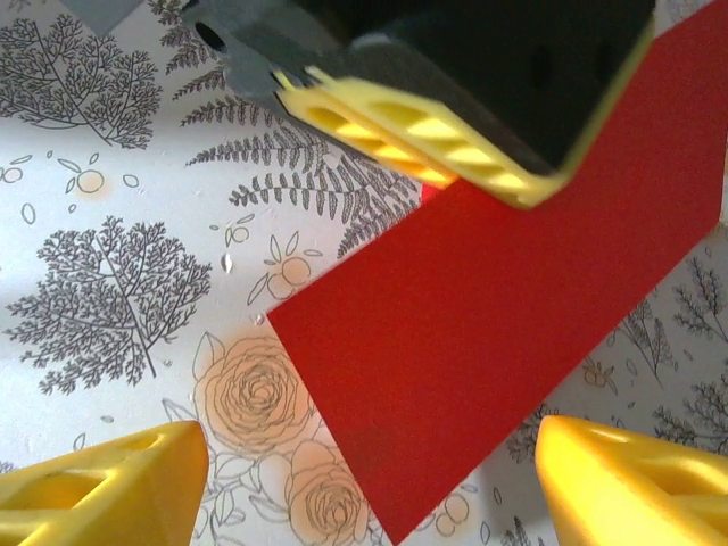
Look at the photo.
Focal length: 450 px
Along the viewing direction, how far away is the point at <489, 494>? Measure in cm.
14.9 cm
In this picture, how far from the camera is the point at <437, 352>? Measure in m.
0.105 m
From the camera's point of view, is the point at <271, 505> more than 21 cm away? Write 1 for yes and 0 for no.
0
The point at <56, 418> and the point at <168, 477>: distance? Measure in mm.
86 mm
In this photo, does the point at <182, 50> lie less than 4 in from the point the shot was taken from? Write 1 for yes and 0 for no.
0
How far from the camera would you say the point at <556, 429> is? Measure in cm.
8.5 cm
